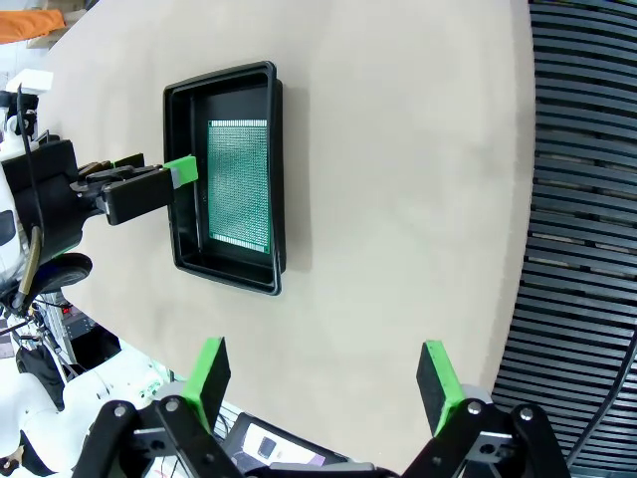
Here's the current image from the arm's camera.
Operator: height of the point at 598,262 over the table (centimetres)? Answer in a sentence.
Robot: Measured up from the table, the point at 598,262 is at 2.0 cm.
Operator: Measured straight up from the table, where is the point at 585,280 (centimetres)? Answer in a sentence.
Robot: The point at 585,280 is 2.0 cm above the table.
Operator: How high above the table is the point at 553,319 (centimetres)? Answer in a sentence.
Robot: Relative to the table, the height of the point at 553,319 is 1.9 cm.
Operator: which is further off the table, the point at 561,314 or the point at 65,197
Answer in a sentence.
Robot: The one that's higher is the point at 65,197.
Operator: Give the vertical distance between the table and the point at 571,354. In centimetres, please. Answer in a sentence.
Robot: The point at 571,354 is 2.0 cm above the table.
